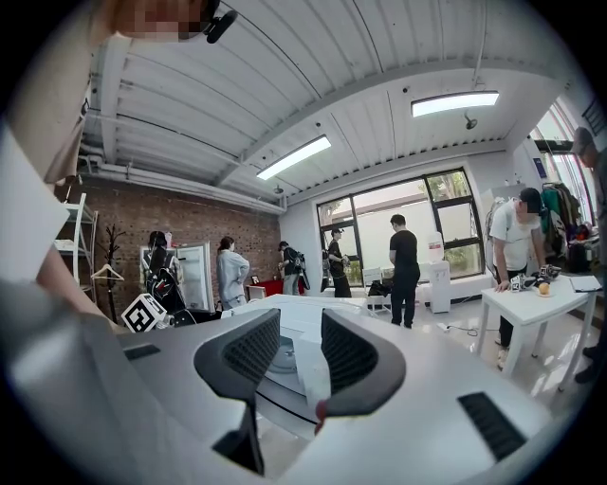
The estimated depth of the spot at pixel <413, 214> from the camera is 2.60 meters.
The Euclidean distance from the spot at pixel <268, 196> to the spot at pixel <413, 214> measures 3.55 meters.
Measured from the camera, the spot at pixel <270, 171> is 2.02 meters away.
The camera sees the spot at pixel <207, 303> at a depth of 1.39 meters.
Depth comparison of the spot at pixel <356, 286> and the spot at pixel <268, 196>: the farther is the spot at pixel <268, 196>.
